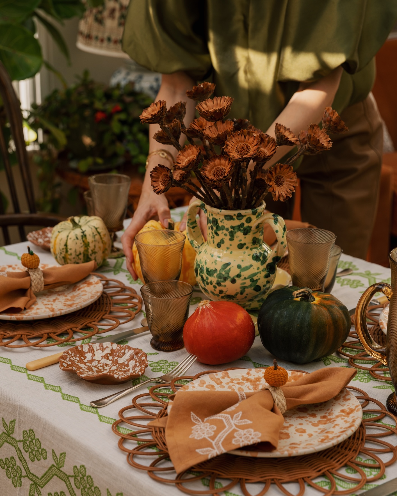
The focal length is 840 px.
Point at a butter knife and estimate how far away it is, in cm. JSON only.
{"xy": [108, 340], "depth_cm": 143.3}
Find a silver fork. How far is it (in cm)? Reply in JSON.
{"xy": [160, 380], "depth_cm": 130.3}
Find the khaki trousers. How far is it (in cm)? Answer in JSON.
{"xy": [344, 181], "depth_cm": 240.9}
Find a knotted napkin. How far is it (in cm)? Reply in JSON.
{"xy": [238, 416], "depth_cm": 114.3}
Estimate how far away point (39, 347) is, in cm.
141.9
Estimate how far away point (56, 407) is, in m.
1.246
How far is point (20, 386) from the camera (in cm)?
130.0
